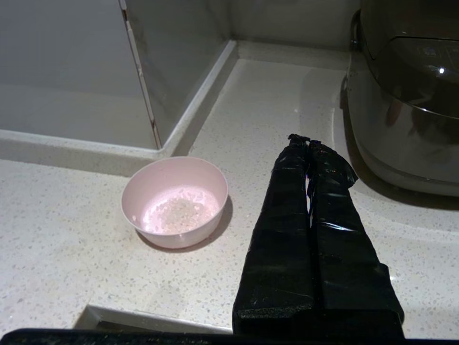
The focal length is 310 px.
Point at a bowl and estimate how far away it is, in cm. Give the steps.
Location: (175, 192)
Opposite edges: (158, 246), (187, 156)
Apparent size = √((187 − 158)² + (246 − 156)²) = 95 px
Physical size ≈ 11.9 cm
Distance from the camera = focal length × physical size / apparent size = 310 × 11.9 / 95 = 38.8 cm
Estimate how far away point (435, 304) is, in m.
0.339
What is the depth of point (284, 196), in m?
0.098
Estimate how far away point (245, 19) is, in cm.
68.8
